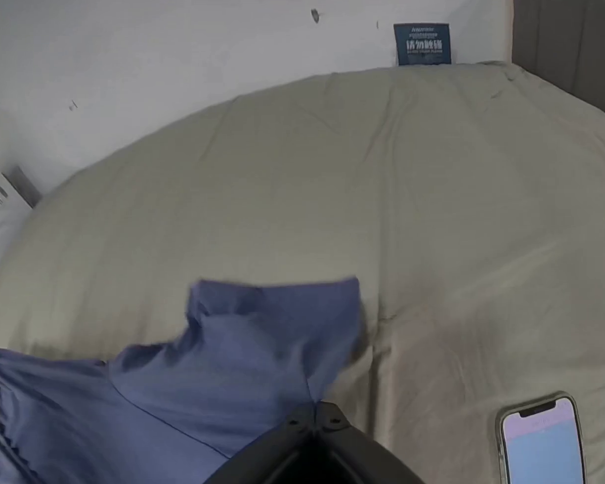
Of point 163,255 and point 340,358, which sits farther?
point 163,255

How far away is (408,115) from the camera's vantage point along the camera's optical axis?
16.64 inches

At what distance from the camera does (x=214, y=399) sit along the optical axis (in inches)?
7.63

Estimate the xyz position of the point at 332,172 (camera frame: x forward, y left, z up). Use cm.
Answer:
(36.1, -3.8, 9.2)

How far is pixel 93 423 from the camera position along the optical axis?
0.681 feet

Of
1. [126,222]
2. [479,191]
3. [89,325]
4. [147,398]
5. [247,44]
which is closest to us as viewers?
[147,398]

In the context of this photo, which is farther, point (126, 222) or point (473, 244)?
point (126, 222)

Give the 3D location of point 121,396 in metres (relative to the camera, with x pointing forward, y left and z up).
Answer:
(0.217, 0.188, -0.147)

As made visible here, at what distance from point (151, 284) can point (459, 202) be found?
1.226ft

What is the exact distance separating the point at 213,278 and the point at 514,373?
0.298 m

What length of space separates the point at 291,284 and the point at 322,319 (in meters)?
0.055

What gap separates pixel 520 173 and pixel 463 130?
0.122 metres

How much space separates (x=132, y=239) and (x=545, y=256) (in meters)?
0.544

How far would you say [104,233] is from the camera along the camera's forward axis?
456 mm

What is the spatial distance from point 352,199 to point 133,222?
1.222 feet

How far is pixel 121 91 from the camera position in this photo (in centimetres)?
83.8

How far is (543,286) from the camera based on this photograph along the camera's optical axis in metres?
0.185

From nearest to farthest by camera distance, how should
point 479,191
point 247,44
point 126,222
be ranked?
point 479,191
point 126,222
point 247,44

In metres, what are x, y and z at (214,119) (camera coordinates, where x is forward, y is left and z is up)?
(0.677, 0.228, 0.325)

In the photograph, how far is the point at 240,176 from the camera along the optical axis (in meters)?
0.419

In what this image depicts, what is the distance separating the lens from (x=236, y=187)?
0.401m

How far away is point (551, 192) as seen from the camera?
9.47 inches
